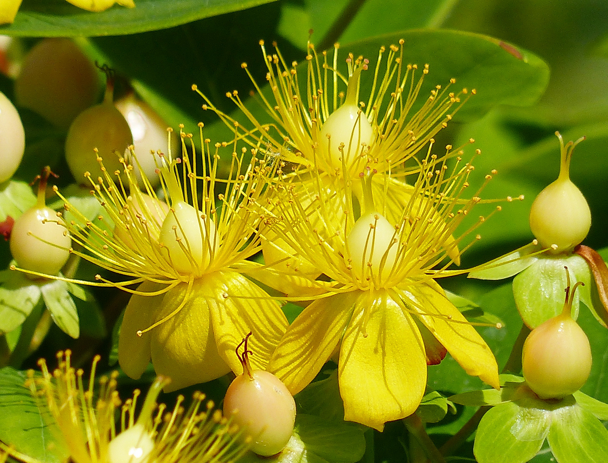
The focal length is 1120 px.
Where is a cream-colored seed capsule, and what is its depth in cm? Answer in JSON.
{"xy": [557, 355], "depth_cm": 11.7}
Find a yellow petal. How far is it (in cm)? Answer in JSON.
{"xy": [381, 362], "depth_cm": 12.0}
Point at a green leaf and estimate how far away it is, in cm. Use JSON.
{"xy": [468, 65], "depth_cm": 15.3}
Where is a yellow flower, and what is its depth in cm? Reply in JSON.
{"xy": [378, 289], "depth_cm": 12.6}
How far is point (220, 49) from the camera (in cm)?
17.8
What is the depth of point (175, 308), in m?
0.127
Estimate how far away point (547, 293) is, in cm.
12.8
